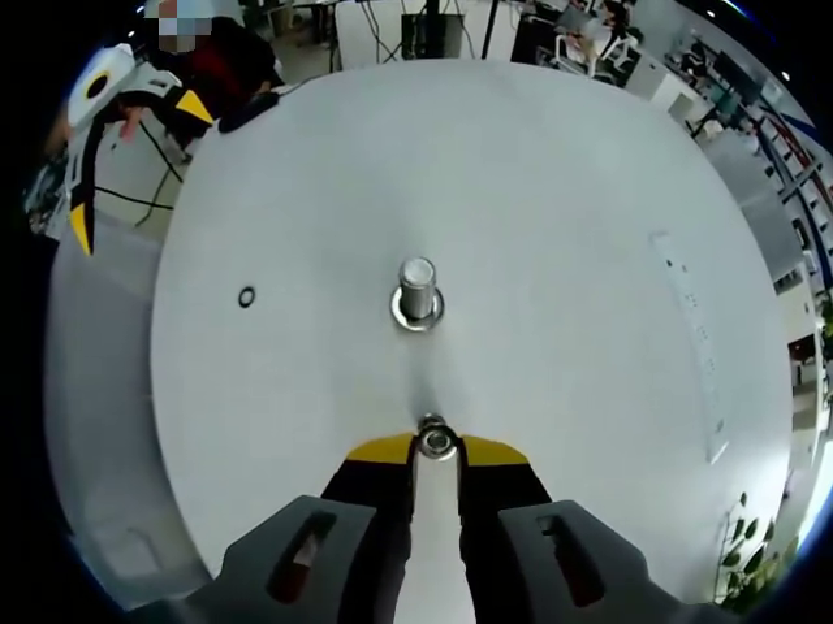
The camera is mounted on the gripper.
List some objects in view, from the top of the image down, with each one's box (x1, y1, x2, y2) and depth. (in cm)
1. silver metal cylinder: [400, 257, 436, 320]; 13.5 cm
2. small black ring: [238, 286, 255, 309]; 19.9 cm
3. silver metal ring: [390, 286, 444, 333]; 18.0 cm

